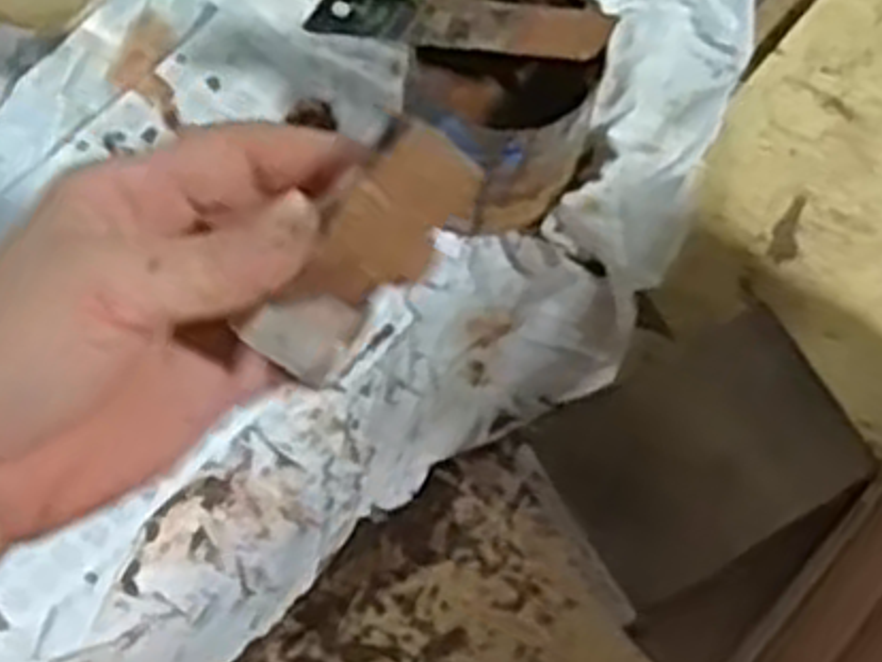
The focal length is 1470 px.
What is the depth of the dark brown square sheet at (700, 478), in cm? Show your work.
Opposite edges: (581, 529), (820, 378)
Real span ≈ 9.4 cm
Span in the image = sqrt((820 - 581)^2 + (529 - 378)^2) = 283 px
Distance from the camera = focal length * real span / span in the image = 1470 * 9.4 / 283 = 48.8 cm
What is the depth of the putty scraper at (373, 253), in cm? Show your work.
Opposite edges: (449, 139), (273, 365)
Real span ≈ 7.2 cm
Span in the image = sqrt((449 - 273)^2 + (365 - 139)^2) = 286 px
Distance from the camera = focal length * real span / span in the image = 1470 * 7.2 / 286 = 37.0 cm
